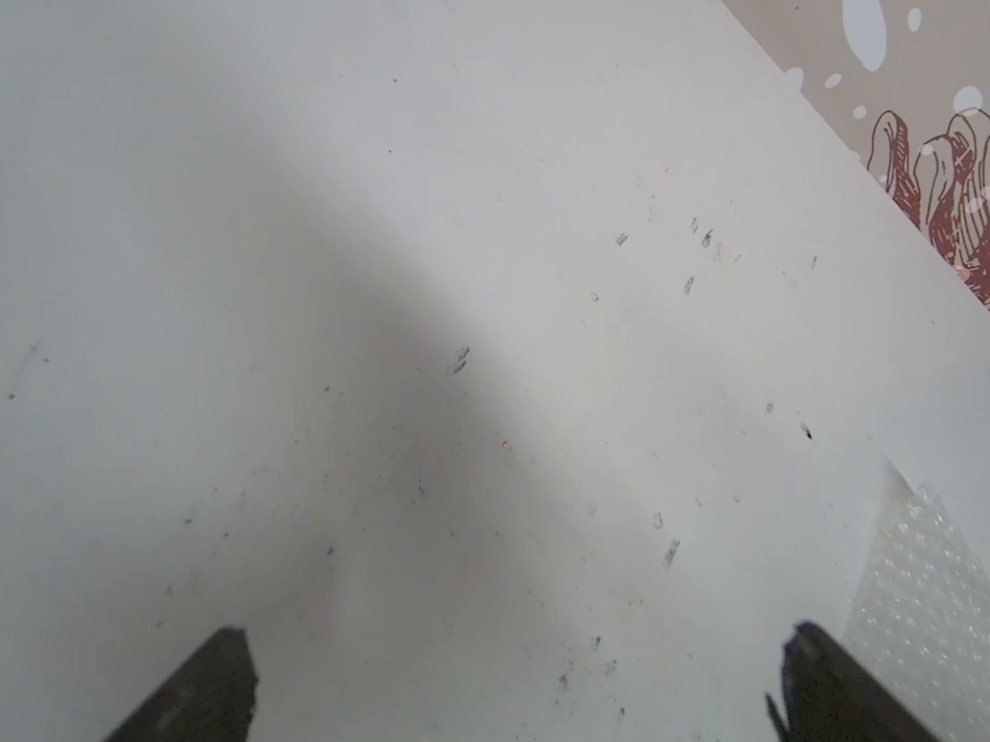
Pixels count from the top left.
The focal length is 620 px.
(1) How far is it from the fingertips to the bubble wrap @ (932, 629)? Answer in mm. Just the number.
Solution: 271
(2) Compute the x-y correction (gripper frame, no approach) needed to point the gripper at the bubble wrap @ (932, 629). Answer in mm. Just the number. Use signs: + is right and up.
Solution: [185, -157]
